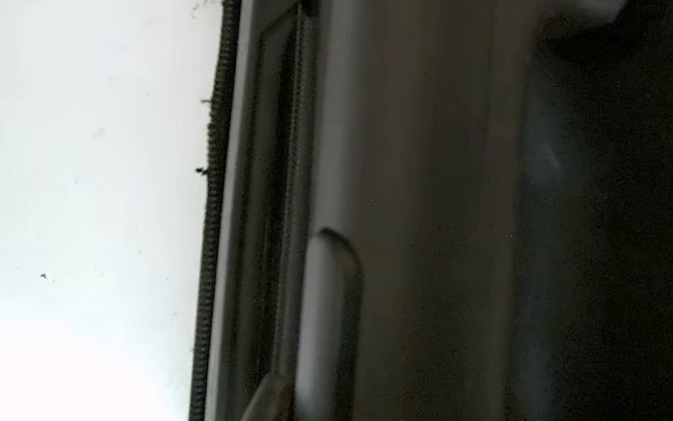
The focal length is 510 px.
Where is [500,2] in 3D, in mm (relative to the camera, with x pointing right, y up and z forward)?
(23, 27, 66)

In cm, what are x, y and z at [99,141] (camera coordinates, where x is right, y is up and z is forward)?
(-9.9, 2.9, 22.7)

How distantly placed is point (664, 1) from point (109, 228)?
223 millimetres

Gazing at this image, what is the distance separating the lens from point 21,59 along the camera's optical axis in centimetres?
21.3

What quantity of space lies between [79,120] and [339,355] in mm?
192

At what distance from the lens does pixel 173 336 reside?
0.25m

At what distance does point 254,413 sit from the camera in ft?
0.29

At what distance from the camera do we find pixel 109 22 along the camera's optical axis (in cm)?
21.9

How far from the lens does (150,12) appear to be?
223mm

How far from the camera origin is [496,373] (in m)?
0.07

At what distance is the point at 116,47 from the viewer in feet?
0.73

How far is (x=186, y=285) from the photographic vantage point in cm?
24.9

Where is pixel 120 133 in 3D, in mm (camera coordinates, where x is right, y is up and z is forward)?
(-92, 33, 229)

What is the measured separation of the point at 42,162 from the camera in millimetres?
223
